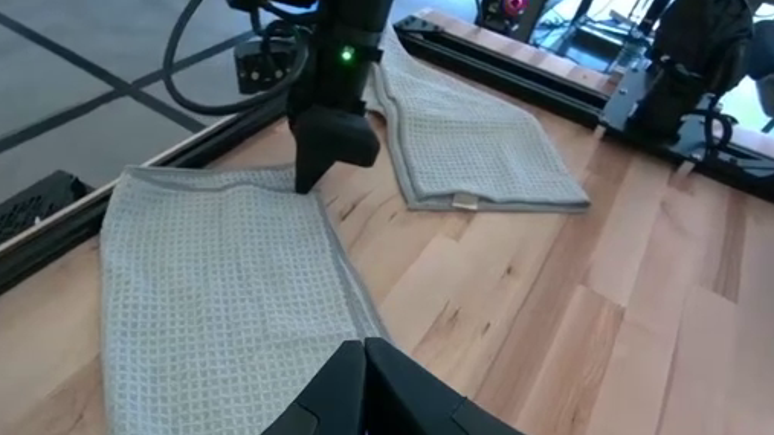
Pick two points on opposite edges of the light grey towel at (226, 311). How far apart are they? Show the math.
True size ~ 20.9 cm
Endpoints: (102, 313), (374, 309)
Size in the image = sqrt((374 - 102)**2 + (313 - 309)**2) = 272 px
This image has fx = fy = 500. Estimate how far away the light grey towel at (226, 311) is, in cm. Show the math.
Distance from the camera = focal length * true size / size in the image = 500 * 20.9 / 272 = 38.4 cm
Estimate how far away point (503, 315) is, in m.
0.41
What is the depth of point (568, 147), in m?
0.61
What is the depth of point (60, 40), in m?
2.36
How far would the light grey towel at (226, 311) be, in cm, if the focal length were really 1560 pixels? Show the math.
Distance from the camera = focal length * true size / size in the image = 1560 * 20.9 / 272 = 119.9 cm
